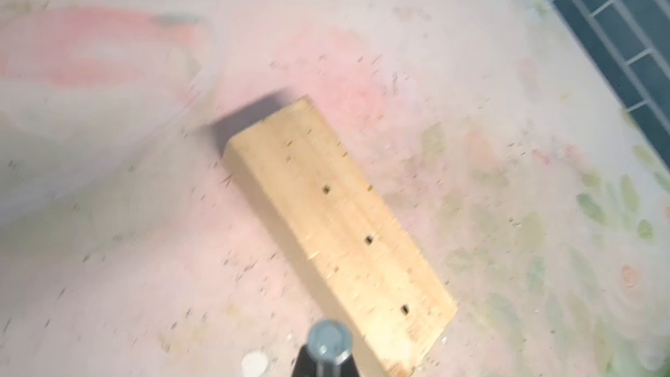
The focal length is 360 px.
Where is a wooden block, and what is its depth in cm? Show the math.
Location: (355, 257)
Opposite edges: (299, 273), (390, 211)
Apparent span = √((390 - 299)² + (273 - 211)²) = 110 px
Real span ≈ 8.3 cm
Distance = focal length · real span / apparent span = 360 · 8.3 / 110 = 27.2 cm
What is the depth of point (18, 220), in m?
0.23
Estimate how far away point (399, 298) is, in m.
0.26
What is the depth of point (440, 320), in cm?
26.9
